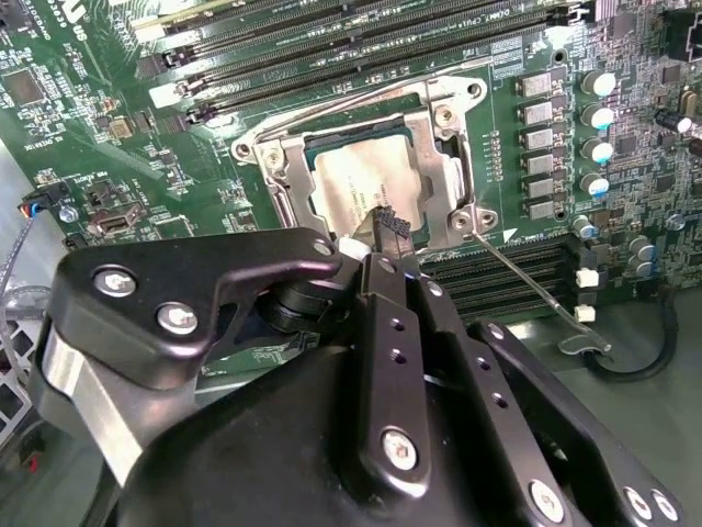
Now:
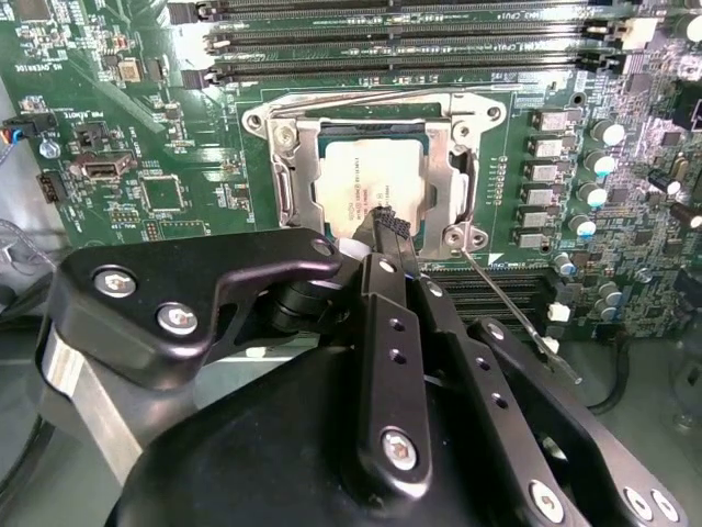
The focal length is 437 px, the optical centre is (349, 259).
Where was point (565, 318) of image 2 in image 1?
[595, 283]
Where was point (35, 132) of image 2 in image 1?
[51, 202]
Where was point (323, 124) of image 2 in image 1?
[306, 138]
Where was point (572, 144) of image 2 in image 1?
[563, 103]
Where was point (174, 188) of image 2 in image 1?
[185, 227]
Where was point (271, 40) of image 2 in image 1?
[240, 69]
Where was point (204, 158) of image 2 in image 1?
[205, 194]
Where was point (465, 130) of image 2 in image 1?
[448, 113]
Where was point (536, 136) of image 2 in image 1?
[523, 103]
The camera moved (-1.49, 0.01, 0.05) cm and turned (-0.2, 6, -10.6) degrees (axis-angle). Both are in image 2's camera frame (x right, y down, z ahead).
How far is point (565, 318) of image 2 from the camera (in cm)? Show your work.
Match in image 1: (595, 283)
Lens distortion: small
Without the rotation = (595, 283) rotated by (0.2, -6, 10.6) degrees = (530, 319)
Disparity in x = 530 - 565 = -35 px
Pixels from centre = 530 - 349 = 181 px
Depth = (focal length * move right - pixels from centre * move ahead) / disparity = (437 * (-1.49) - 181 * 0.05) / (-35) = (-651.13 - 9.05) / (-35) = -660.18 / (-35) = 18.9 cm
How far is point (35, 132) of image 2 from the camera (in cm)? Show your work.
Match in image 1: (51, 202)
Lens distortion: small
Without the rotation = (51, 202) rotated by (0.2, -6, 10.6) degrees = (-4, 133)
Disparity in x = -4 - 35 = -39 px
Pixels from centre = -4 - 349 = -353 px
Depth = (focal length * move right - pixels from centre * move ahead) / disparity = (437 * (-1.49) - (-353) * 0.05) / (-39) = (-651.13 - (-17.65)) / (-39) = -633.48 / (-39) = 16.2 cm
